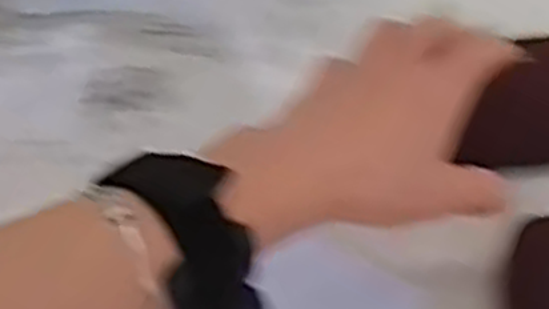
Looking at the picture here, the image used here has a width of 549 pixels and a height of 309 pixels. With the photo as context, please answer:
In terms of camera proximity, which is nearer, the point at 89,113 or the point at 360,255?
the point at 360,255

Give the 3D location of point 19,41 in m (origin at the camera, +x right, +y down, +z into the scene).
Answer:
(-0.143, -0.063, 0.571)

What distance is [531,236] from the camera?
1.485 ft

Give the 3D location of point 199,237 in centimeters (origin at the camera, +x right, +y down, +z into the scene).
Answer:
(-2.4, 2.7, 32.1)

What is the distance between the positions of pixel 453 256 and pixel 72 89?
0.238 meters

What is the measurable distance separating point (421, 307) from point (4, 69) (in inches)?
10.71

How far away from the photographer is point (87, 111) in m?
0.550

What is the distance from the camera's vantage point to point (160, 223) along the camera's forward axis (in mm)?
319

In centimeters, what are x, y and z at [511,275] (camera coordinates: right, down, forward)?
(11.0, 5.6, 44.6)

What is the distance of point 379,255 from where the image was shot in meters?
0.444

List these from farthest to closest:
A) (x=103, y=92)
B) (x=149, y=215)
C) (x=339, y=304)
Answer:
(x=103, y=92), (x=339, y=304), (x=149, y=215)

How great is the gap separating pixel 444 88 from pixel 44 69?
252mm

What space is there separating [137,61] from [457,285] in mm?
220

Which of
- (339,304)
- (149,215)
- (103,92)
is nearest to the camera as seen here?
(149,215)

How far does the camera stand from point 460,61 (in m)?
0.428

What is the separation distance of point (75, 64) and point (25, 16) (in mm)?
47

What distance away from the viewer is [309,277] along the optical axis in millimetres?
440

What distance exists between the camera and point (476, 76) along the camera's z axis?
42.4 cm

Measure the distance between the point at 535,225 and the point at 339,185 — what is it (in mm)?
133

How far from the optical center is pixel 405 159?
0.390m

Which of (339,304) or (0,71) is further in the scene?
(0,71)

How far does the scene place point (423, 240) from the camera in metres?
0.448

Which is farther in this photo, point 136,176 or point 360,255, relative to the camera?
point 360,255
